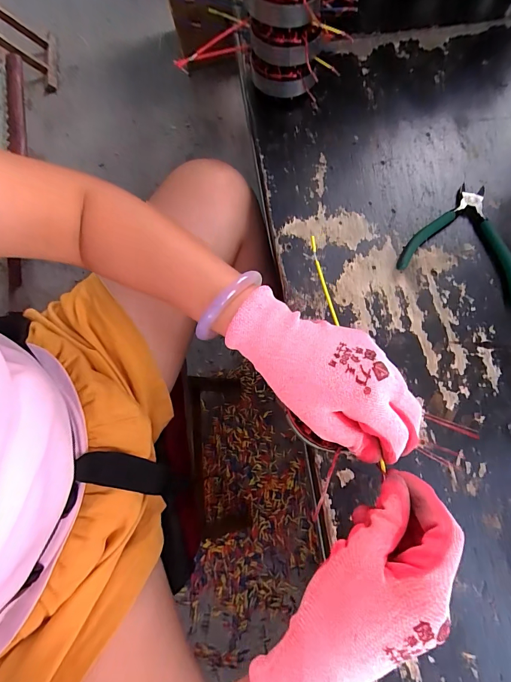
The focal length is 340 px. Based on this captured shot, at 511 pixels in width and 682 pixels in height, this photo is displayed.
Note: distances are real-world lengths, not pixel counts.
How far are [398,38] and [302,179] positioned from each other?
28.3 centimetres

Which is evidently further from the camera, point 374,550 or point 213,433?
point 213,433

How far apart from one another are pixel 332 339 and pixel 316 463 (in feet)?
0.44

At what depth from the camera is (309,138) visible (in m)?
0.43

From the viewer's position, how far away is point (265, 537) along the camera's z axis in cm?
79.3

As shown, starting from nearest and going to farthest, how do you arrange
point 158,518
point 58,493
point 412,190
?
1. point 58,493
2. point 412,190
3. point 158,518

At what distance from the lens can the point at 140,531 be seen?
0.41 metres

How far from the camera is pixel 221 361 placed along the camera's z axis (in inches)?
37.61

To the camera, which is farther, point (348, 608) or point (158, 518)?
point (158, 518)

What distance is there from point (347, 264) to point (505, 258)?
17.8 cm

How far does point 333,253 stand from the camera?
0.38 meters

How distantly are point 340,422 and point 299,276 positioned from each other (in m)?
0.18

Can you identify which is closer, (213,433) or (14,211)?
(14,211)

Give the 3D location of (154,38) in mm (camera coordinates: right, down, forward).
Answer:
(-436, -1342, 1540)

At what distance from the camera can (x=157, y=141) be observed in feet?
4.45

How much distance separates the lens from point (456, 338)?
0.34 meters

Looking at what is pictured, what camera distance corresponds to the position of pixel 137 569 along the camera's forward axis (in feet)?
1.27

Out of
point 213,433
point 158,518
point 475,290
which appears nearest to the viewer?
point 475,290

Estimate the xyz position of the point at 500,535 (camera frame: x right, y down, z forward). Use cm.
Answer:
(21.3, 16.7, 28.3)

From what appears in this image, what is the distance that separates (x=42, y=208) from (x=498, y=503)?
0.44m

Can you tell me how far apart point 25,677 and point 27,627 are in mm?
35

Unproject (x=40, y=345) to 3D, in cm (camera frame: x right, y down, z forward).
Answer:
(-23.4, 0.3, 40.5)

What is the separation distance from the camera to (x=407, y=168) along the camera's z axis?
1.328ft
